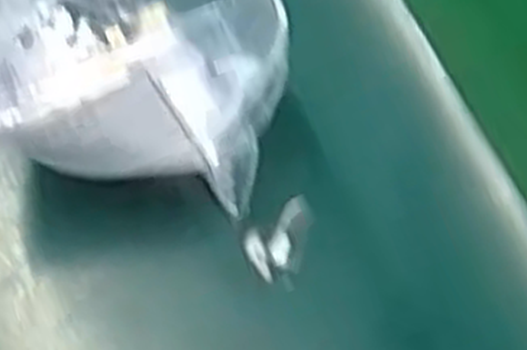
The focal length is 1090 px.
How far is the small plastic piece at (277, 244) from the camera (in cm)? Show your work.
Opposite edges: (246, 260), (312, 214)
Real size ≈ 2.0 cm
Size in pixels = √((312 - 246)² + (260 - 214)²) = 80 px
Distance from the camera = focal length · real size / size in pixels = 1090 · 2.0 / 80 = 27.2 cm
